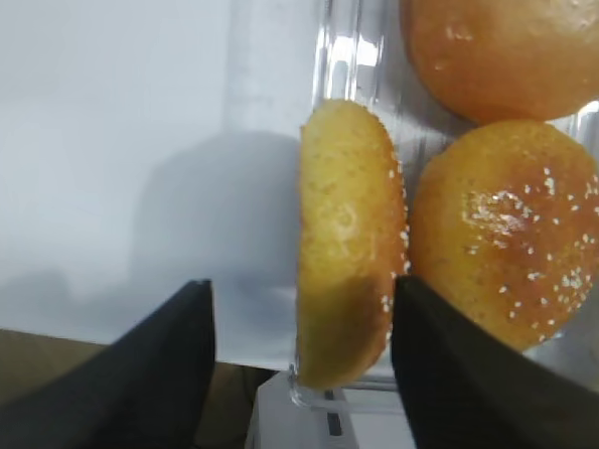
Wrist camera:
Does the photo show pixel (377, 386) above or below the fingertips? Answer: below
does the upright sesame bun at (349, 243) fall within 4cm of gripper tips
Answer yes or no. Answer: yes
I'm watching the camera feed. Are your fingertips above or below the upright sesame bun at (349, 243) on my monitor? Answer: below
